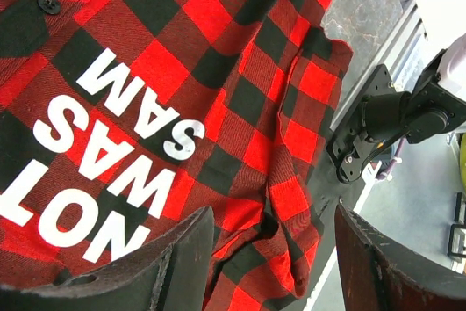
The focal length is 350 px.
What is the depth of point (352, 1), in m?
0.487
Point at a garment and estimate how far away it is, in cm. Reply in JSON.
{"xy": [165, 85], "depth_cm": 27.8}
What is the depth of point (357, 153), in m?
0.459
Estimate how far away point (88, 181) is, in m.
0.236
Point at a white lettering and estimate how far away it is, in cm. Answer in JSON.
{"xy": [136, 173], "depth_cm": 26.0}
